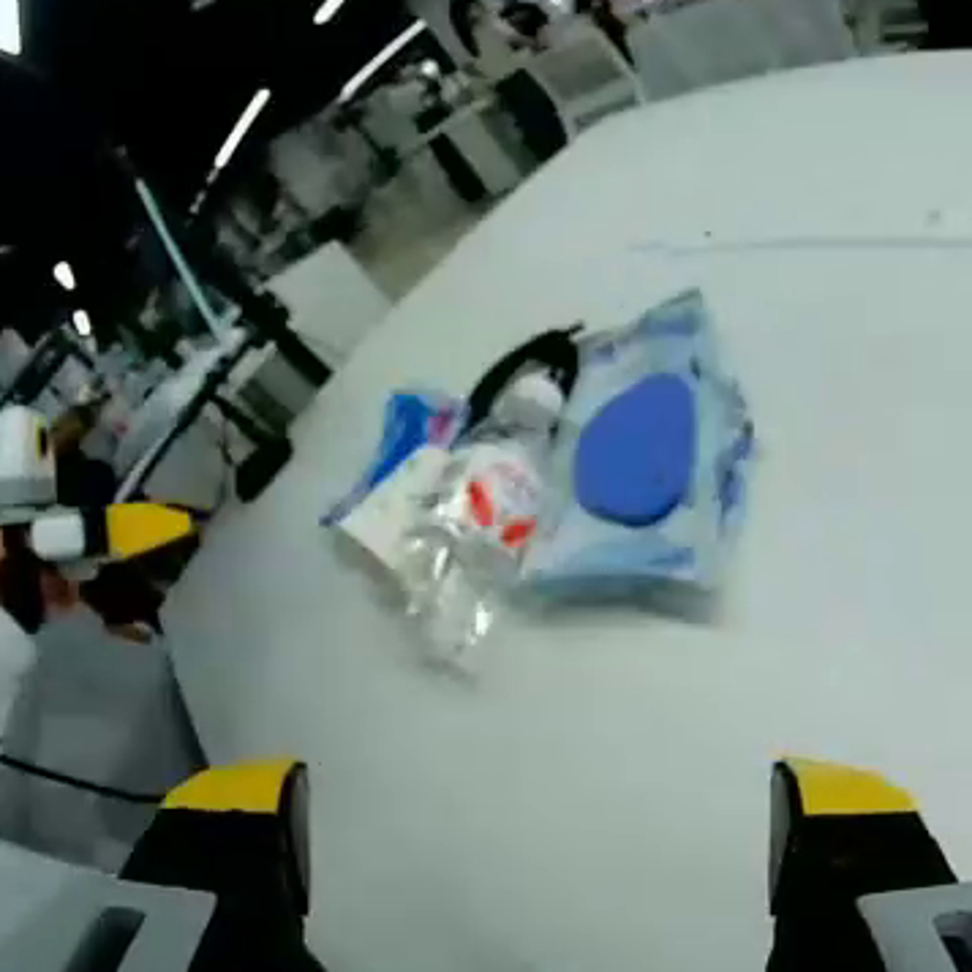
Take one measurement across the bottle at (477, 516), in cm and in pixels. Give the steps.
True size ≈ 18.1 cm
Opposite edges: (420, 643), (543, 373)
Apparent size = sqrt((543 - 420)^2 + (643 - 373)^2) = 297 px
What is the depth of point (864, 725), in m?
0.172
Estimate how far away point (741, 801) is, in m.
0.182
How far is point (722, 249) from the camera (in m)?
0.415
